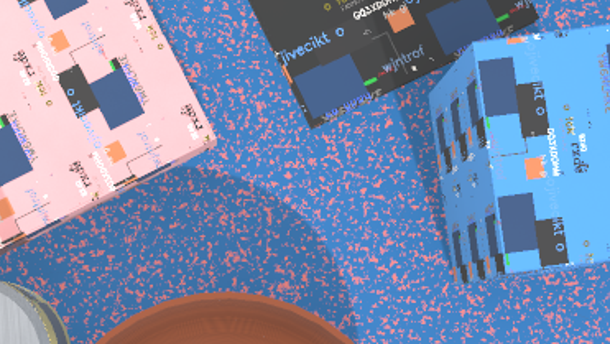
Measure the straight-line distance from the point at (494, 68) to the box located at (541, 155). Give it in centimeters. Round it.
Answer:
4
So how far away from us is the box located at (541, 155) in this picture in centimeters? Round it.
Answer:
73
please estimate depth for the point at (22, 107)
Give it in centimeters. Round it.
Answer:
85
The point at (558, 135) — depth in centimeters? Round it.
Answer:
73
Tell me how far it is between the point at (558, 135) and the point at (22, 107). Give it in centimeters. Round it.
Answer:
26
